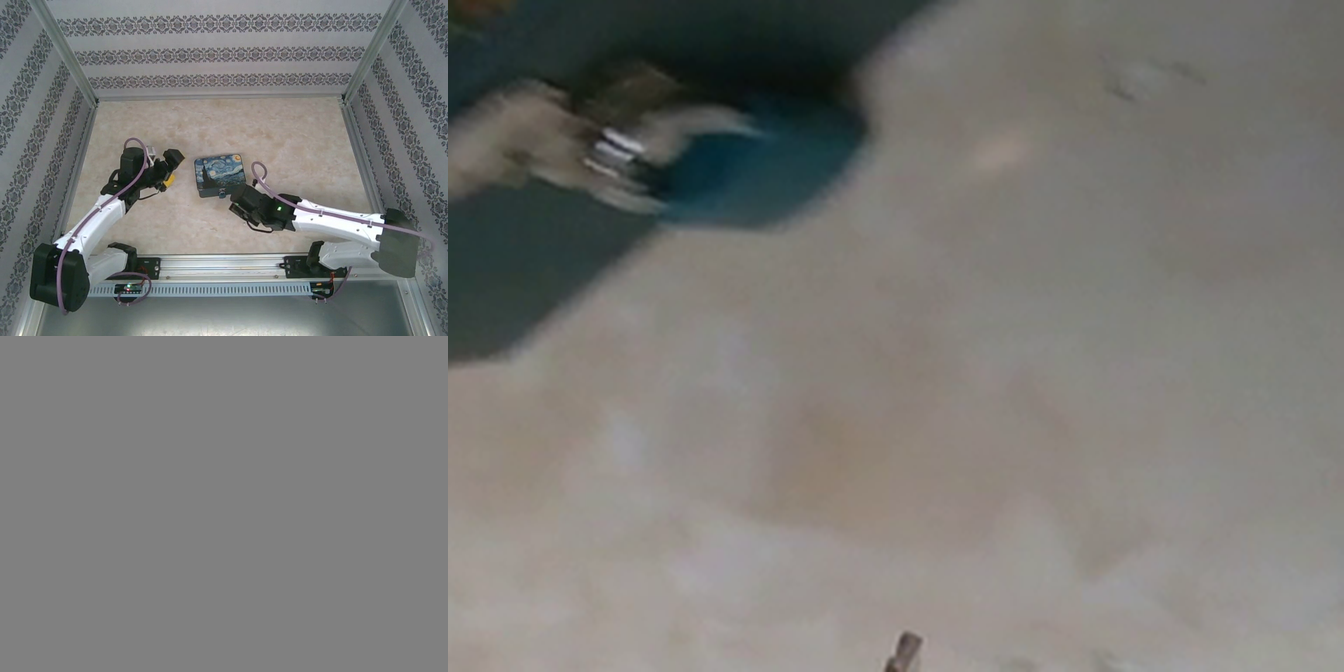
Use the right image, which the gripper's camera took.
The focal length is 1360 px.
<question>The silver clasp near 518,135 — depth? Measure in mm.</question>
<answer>Approximately 156 mm.</answer>
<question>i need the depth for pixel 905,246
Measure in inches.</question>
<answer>About 7.9 in from the camera.</answer>
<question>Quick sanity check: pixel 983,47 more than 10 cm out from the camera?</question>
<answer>Yes.</answer>
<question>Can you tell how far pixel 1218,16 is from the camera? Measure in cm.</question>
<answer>17.5 cm, roughly.</answer>
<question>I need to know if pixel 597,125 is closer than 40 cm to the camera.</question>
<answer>Yes.</answer>
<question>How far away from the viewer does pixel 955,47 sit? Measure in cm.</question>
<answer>Its depth is about 19.4 cm.</answer>
